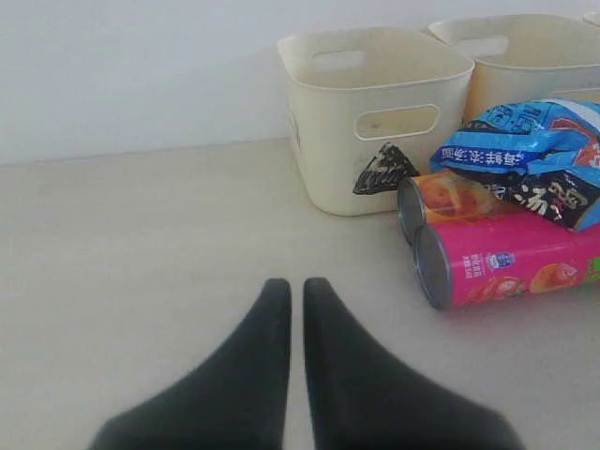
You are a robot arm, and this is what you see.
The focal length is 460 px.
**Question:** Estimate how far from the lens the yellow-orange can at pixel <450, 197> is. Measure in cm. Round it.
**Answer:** 40

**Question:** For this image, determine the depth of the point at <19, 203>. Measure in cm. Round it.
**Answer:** 56

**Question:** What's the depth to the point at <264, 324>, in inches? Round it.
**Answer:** 4

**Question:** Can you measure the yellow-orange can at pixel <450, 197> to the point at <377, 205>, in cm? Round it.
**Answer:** 10

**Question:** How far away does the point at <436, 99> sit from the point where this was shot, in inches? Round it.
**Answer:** 17

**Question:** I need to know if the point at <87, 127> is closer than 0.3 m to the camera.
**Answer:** No

